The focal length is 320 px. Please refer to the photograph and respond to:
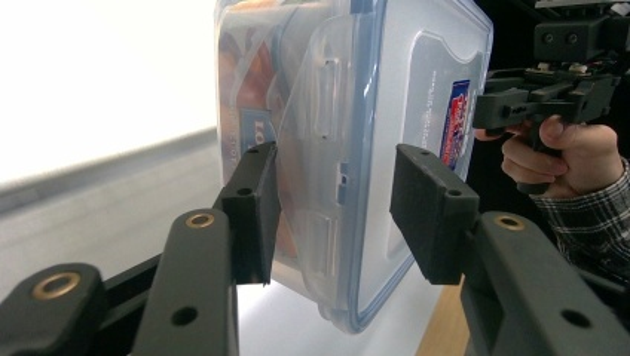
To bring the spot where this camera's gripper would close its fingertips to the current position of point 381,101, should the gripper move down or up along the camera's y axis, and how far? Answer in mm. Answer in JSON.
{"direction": "up", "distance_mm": 23}

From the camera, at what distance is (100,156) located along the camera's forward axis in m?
0.359

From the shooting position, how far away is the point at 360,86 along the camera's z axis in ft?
0.319

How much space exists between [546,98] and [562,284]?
0.214 metres

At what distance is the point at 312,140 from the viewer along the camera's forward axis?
0.111 meters

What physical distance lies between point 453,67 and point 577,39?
0.123 meters

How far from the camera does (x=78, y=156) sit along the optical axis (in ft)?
1.146

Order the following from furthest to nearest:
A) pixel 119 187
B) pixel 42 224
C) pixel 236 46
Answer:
pixel 119 187 → pixel 42 224 → pixel 236 46

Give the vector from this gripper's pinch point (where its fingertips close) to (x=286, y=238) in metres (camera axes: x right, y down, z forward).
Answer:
(-0.017, 0.030, 0.031)

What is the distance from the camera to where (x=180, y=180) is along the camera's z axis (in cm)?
37.5

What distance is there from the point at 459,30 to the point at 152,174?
0.331m

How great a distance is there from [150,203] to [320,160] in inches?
11.29

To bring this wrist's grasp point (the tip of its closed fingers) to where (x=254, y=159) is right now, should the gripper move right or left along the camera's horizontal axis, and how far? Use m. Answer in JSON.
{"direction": "left", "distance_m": 0.024}

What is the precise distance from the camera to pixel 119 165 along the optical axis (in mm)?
350

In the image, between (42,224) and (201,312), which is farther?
(42,224)

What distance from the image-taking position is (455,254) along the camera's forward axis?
8.3 centimetres

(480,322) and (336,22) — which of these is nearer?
(480,322)

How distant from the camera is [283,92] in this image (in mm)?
117

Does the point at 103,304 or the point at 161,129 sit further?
the point at 161,129

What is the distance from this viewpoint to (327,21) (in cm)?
9.9

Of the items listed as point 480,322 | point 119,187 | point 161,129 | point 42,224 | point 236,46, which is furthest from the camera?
point 161,129

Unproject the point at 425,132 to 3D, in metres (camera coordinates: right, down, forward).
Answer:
(0.060, -0.025, 0.176)

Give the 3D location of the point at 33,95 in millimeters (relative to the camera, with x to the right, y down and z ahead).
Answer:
(-330, -97, 375)

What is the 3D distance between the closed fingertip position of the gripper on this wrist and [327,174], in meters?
0.004

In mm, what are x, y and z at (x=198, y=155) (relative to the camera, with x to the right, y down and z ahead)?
(-150, -30, 414)

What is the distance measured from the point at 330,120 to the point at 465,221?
5.0cm

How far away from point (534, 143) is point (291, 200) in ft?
0.775
